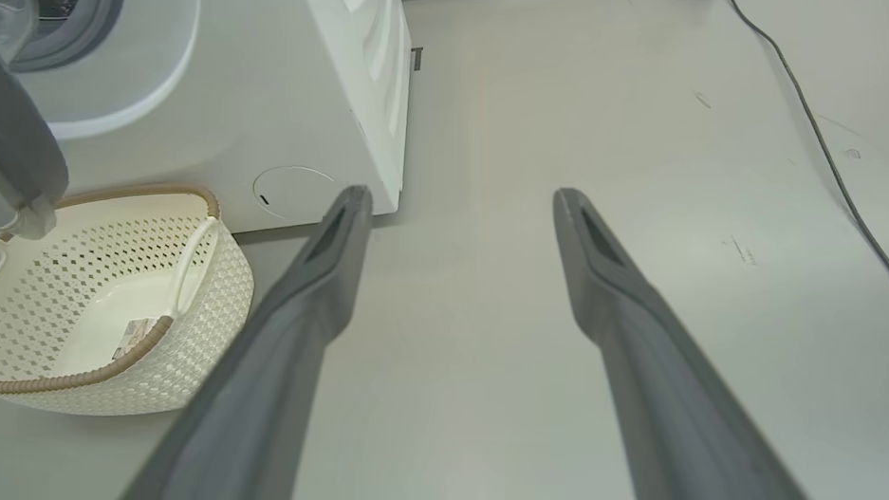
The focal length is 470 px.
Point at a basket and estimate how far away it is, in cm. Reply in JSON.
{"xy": [96, 327], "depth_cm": 58.5}
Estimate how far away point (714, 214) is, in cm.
56.8
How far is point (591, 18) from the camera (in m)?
0.92
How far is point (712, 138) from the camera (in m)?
0.66
